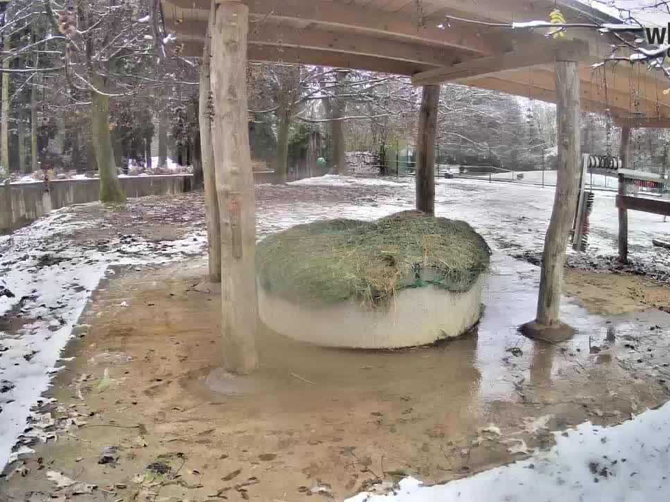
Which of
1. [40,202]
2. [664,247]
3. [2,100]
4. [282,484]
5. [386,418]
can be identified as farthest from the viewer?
[2,100]

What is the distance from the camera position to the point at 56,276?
8.35 metres

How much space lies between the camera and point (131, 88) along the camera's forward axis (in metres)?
12.7

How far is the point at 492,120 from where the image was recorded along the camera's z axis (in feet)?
107

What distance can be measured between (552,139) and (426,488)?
105 feet

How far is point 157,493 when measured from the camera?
3219mm

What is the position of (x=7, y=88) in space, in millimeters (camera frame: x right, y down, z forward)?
(-11457, -5697, 21272)

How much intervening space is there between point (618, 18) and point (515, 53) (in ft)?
4.94

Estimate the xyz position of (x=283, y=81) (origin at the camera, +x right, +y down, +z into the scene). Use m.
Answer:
(-1.49, -4.91, 17.83)

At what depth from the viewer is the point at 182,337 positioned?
5.84 m

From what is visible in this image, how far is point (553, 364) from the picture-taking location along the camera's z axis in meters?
5.37

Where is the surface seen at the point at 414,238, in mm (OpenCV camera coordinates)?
(798, -129, 6175)

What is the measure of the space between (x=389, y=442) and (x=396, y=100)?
746 inches

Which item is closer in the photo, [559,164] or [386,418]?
[386,418]

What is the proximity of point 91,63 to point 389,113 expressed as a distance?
13648mm

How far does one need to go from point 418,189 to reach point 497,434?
663 centimetres

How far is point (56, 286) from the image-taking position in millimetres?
7811

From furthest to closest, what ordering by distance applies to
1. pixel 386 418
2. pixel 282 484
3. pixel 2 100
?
pixel 2 100 → pixel 386 418 → pixel 282 484

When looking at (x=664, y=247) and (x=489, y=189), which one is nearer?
(x=664, y=247)

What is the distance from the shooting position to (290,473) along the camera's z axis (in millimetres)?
3448

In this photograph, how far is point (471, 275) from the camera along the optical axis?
599 centimetres

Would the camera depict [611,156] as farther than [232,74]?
Yes

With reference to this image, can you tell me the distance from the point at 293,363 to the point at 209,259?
2.97 metres
